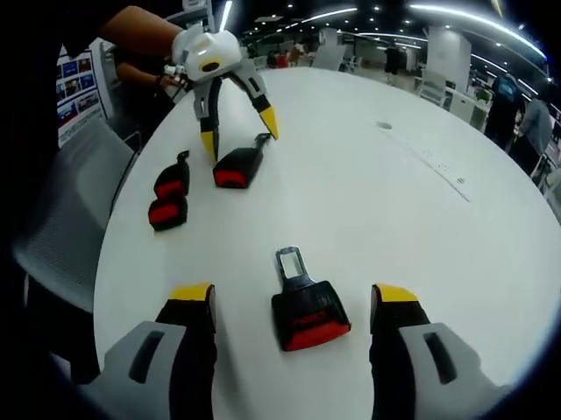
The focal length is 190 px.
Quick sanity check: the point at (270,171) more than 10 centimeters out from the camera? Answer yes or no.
Yes
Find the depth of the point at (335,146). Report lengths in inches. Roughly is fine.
11
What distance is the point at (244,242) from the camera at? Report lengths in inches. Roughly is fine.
7
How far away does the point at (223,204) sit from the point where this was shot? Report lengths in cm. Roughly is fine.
22
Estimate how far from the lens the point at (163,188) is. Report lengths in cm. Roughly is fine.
22
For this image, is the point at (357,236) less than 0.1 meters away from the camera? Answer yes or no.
No
